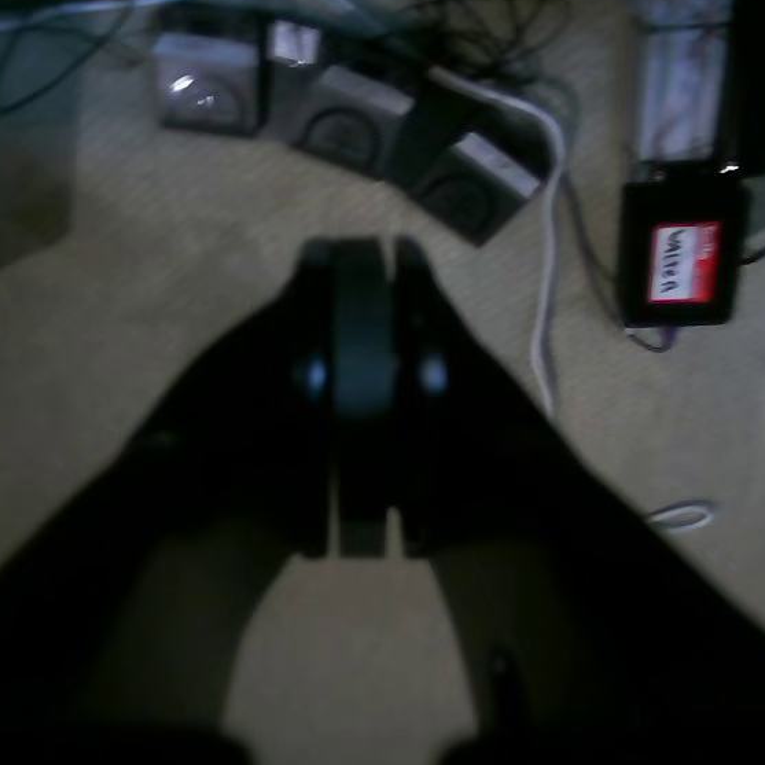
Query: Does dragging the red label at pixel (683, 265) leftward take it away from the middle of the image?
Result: no
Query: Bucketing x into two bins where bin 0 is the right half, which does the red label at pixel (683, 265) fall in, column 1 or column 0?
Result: column 0
